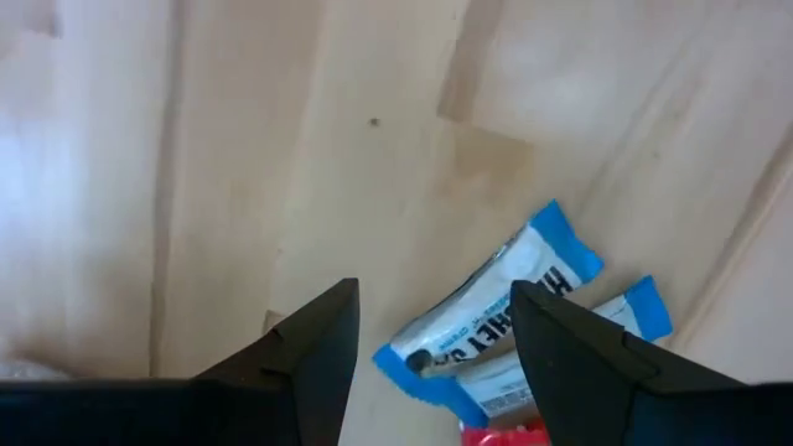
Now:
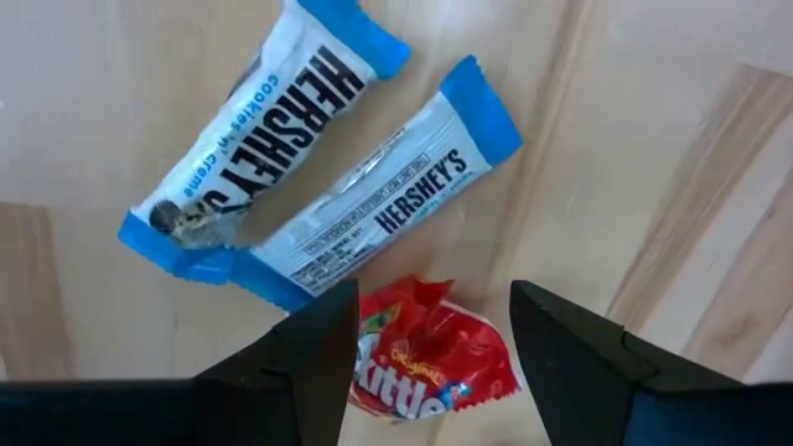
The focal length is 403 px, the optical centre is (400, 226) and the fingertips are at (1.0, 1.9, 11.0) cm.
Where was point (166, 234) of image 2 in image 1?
[415, 370]
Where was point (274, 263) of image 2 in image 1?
[473, 393]
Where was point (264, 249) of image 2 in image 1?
[470, 384]
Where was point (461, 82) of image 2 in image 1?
[639, 291]
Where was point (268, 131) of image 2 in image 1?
[503, 315]
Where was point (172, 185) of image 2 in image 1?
[430, 339]
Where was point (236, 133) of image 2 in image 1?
[485, 316]
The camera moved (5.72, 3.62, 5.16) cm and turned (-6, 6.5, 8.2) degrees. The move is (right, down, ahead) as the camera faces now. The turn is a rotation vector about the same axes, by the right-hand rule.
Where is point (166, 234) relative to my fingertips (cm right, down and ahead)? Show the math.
Same point in image 1: (415, 370)
Lens distortion: small
Without the rotation = (415, 370) rotated by (6, -6.5, -8.2) degrees = (386, 324)
Disparity in x = 386 - 166 = 220 px
Pixels from centre = 386 - 400 = -14 px
Depth = (focal length · move right - pixels from centre · move ahead) / disparity = (403 · 5.72 - (-14) · 5.16) / 220 = (2305.16 - (-72.24)) / 220 = 2377.4 / 220 = 10.8 cm
Right of the camera = (x - centre x) · depth / focal length = (166 - 400) · 10.8 / 403 = -6.3 cm
Down from the camera = (y - centre y) · depth / focal length = (234 - 226) · 10.8 / 403 = 0.2 cm
From the fingertips = (right, down, depth) - fingertips = (-6.3, 0.2, 10.8) - (1.0, 1.9, 11.0) = (-7.3, -1.7, -0.2) cm
Between the fingers? no
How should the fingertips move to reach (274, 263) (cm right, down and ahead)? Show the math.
Same point in image 1: (473, 393)
Lens distortion: small
Without the rotation = (473, 393) rotated by (6, -6.5, -8.2) degrees = (444, 335)
Disparity in x = 444 - 274 = 170 px
Pixels from centre = 444 - 400 = 44 px
Depth = (focal length · move right - pixels from centre · move ahead) / disparity = (403 · 5.72 - 44 · 5.16) / 170 = (2305.16 - 227.04) / 170 = 2078.12 / 170 = 12.2 cm
Right of the camera = (x - centre x) · depth / focal length = (274 - 400) · 12.2 / 403 = -3.8 cm
Down from the camera = (y - centre y) · depth / focal length = (263 - 226) · 12.2 / 403 = 1.1 cm
From the fingertips = (right, down, depth) - fingertips = (-3.8, 1.1, 12.2) - (1.0, 1.9, 11.0) = (-4.8, -0.8, 1.2) cm
Between the fingers? maybe
